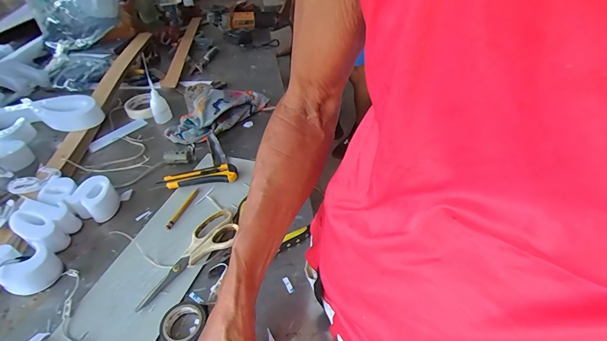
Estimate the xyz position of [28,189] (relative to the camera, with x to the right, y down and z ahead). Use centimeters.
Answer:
(-51.6, 3.5, 62.6)

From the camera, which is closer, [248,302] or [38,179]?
[248,302]

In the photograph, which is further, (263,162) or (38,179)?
(38,179)

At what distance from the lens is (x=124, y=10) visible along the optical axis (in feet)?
4.017

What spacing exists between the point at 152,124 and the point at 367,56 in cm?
69.9

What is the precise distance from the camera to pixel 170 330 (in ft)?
1.421

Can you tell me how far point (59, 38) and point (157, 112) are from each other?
0.719 meters

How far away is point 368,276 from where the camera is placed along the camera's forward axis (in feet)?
0.857

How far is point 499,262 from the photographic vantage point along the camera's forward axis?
0.692ft

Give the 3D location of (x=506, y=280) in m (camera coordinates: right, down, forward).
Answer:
(0.129, 0.070, 0.208)

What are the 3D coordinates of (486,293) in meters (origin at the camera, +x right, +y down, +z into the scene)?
(0.119, 0.080, 0.214)

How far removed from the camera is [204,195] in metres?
0.616

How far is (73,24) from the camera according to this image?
1135 millimetres

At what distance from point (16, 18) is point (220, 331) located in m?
1.655

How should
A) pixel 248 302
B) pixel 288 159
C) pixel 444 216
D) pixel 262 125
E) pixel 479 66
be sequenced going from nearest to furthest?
pixel 479 66
pixel 444 216
pixel 248 302
pixel 288 159
pixel 262 125

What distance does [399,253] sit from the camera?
24.2cm

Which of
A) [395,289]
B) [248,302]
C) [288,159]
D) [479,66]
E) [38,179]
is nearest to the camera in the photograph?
[479,66]

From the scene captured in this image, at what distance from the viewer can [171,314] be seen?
436 millimetres

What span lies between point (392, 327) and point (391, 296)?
2.5cm

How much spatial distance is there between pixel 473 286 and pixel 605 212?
9.3 centimetres

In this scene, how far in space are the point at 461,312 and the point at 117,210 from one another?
0.581 meters

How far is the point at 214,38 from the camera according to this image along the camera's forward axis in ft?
4.130

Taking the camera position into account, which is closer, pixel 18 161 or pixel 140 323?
pixel 140 323
